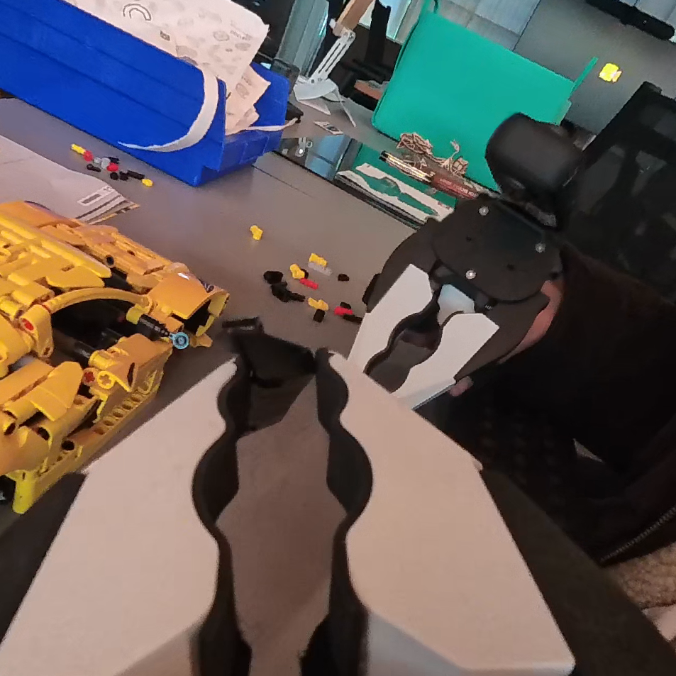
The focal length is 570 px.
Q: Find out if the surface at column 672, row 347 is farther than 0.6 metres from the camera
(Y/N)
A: N
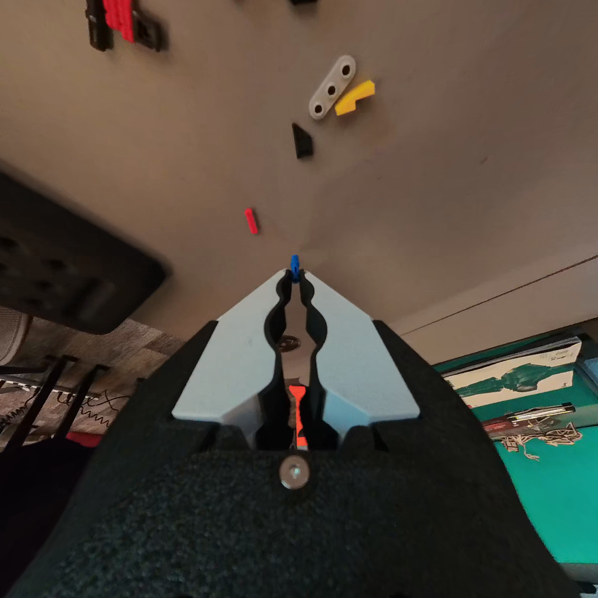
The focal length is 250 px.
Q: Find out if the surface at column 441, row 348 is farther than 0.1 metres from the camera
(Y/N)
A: Y
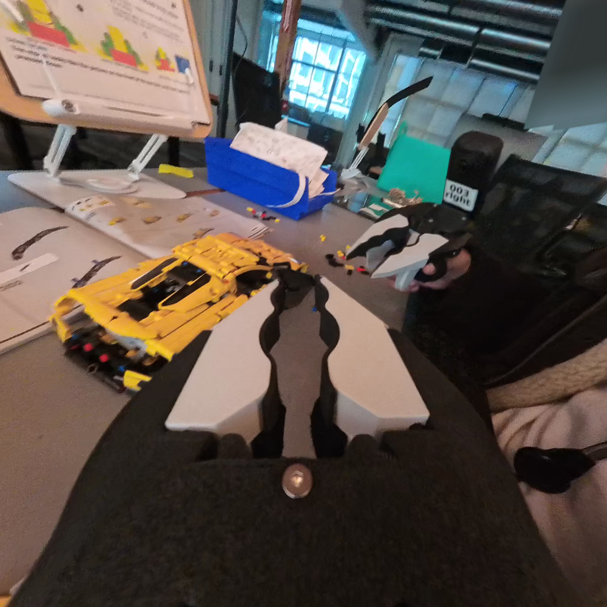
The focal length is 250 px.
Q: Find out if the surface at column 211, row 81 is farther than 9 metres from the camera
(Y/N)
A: N
